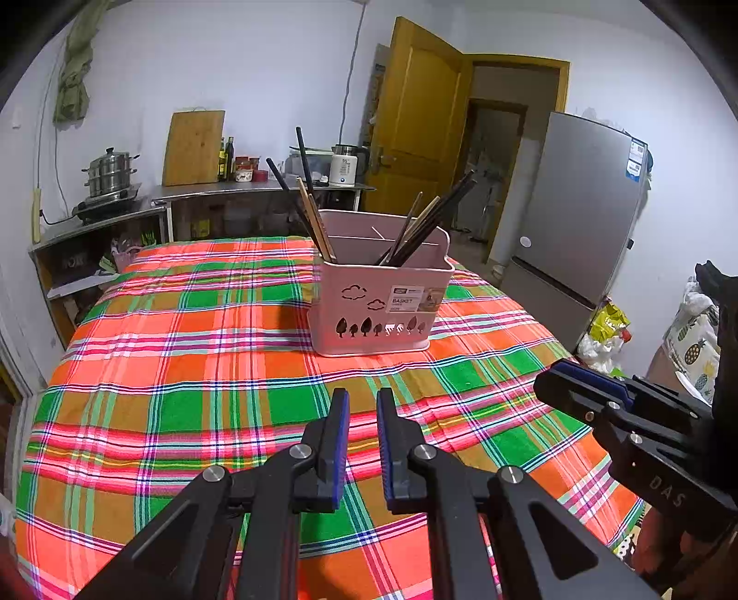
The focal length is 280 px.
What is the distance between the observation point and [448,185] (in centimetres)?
199.8

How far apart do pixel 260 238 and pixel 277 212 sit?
3.677 ft

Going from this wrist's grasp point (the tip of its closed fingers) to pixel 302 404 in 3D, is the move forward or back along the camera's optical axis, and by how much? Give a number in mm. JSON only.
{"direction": "forward", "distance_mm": 121}

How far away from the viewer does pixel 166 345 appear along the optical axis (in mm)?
265

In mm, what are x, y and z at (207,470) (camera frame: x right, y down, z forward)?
(-46, 43, 65)

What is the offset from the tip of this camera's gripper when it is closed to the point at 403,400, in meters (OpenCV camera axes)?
(0.038, 0.043, 0.145)

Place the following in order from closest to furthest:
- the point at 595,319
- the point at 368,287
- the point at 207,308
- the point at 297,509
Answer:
1. the point at 297,509
2. the point at 368,287
3. the point at 207,308
4. the point at 595,319

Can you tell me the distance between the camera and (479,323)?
419 millimetres

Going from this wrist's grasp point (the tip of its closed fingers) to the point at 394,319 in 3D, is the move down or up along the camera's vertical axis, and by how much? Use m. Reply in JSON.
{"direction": "up", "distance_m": 0.039}

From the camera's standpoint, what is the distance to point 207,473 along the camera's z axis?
0.211 feet

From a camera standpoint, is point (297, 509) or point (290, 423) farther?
point (290, 423)

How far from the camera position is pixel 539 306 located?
1125 millimetres

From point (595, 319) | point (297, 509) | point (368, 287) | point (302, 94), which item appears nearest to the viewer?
point (297, 509)

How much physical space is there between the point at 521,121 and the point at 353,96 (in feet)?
6.545

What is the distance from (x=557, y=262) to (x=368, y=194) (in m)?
1.145

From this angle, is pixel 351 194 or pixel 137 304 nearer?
pixel 137 304

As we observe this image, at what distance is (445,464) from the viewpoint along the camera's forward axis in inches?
2.85

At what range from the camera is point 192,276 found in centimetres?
39.2

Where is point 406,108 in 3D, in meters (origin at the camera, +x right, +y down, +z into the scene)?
(0.256, -1.348, 1.399)

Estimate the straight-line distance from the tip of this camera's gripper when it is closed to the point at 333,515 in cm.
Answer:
11.3

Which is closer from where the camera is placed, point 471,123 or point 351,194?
point 351,194

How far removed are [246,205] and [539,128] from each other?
2.888 meters

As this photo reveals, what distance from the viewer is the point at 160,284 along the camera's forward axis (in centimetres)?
35.7

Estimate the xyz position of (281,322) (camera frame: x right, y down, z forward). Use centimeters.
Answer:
(-10.6, -0.1, 34.5)

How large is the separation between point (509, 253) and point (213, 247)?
305.3 centimetres

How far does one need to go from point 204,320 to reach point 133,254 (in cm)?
103.4

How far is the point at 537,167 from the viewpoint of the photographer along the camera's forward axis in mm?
2217
